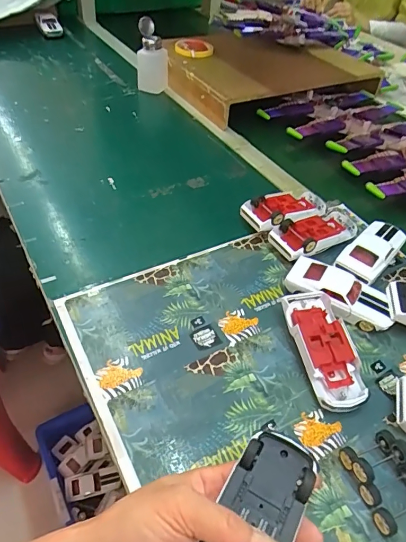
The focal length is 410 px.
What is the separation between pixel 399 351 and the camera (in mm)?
463

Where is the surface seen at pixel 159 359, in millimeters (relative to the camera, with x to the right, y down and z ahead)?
(-46, 94, 439)

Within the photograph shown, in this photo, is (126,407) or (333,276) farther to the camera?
(333,276)

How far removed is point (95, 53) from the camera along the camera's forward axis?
3.394 feet

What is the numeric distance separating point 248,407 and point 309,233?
0.26m

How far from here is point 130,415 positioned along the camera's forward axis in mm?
392

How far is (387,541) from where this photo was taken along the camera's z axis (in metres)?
0.33

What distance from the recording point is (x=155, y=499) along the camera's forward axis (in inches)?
9.87

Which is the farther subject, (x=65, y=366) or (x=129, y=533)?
(x=65, y=366)

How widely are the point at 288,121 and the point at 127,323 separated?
1.873ft

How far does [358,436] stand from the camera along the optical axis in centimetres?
39.2

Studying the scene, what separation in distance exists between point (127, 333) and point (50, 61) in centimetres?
86.7

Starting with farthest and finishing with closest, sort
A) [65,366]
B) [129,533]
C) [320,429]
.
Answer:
[65,366], [320,429], [129,533]

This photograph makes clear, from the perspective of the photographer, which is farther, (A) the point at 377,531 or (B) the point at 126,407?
(B) the point at 126,407

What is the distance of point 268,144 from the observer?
0.82 m

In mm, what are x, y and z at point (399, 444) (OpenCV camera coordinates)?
(173, 152, 362)

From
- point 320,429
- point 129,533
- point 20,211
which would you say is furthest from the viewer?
point 20,211

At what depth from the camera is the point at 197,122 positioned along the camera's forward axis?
2.688ft

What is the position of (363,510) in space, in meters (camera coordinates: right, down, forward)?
(0.135, 0.201, 0.347)

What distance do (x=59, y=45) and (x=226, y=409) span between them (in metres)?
1.16

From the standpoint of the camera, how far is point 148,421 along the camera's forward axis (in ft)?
1.27

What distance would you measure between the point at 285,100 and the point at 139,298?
0.58 meters

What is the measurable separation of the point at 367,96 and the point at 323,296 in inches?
25.59
